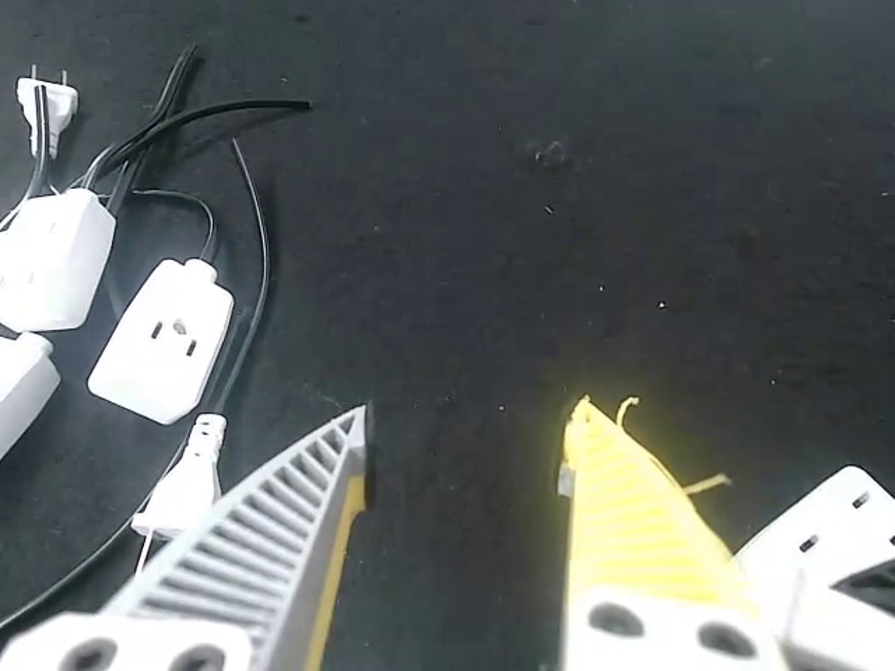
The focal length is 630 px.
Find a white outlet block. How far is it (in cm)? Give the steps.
Pixel: (160, 341)
Edges: (133, 411), (207, 263)
Size in the image = sqrt((207 - 133)^2 + (411 - 263)^2) = 165 px
Actual size ≈ 5.7 cm
Distance = focal length * actual size / size in the image = 630 * 5.7 / 165 = 21.8 cm
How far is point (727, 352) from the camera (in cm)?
23.3
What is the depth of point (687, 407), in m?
0.22
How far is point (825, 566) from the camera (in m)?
0.17
